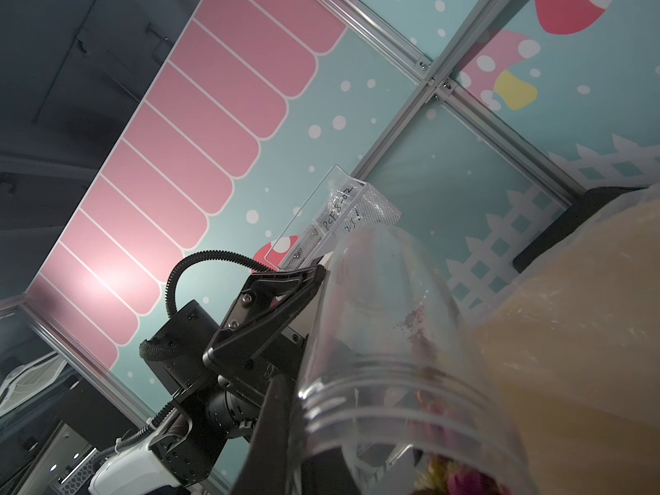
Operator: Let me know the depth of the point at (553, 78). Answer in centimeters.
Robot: Around 44.5 cm.
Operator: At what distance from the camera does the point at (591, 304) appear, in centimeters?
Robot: Around 20.7 cm.
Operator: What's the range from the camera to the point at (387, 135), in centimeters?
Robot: Around 59.9 cm.
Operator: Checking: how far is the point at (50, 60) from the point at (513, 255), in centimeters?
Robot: Around 322.0 cm.
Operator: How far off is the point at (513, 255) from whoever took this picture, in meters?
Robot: Around 0.652 m.
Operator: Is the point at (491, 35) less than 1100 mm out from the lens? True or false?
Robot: True.
